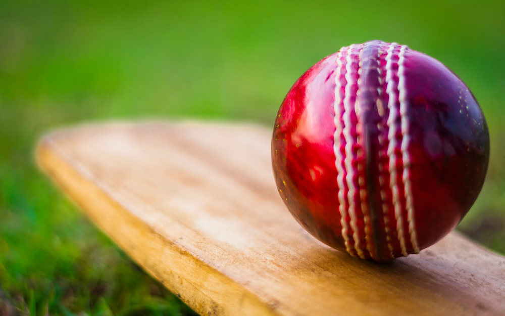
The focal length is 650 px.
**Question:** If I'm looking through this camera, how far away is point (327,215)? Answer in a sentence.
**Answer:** The camera depth at point (327,215) is 8.8 in.

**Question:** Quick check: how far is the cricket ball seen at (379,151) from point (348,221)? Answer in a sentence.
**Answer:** The distance from the cricket ball seen at (379,151) to point (348,221) is 1.0 in.

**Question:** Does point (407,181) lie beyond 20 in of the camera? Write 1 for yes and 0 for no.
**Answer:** 0

